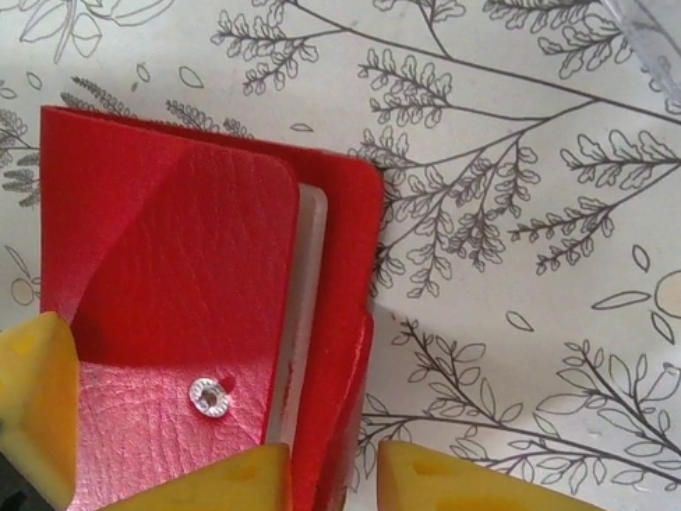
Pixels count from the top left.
How far away does the spot at x=617, y=439 sit from the point where this was shot in meters?

approximately 0.103 m

How far away does the spot at x=455, y=69 sit from the point where this was shot in meters?

approximately 0.102 m

How far away does the spot at x=529, y=159 sit from the point where this was shot in meters?

approximately 0.100 m

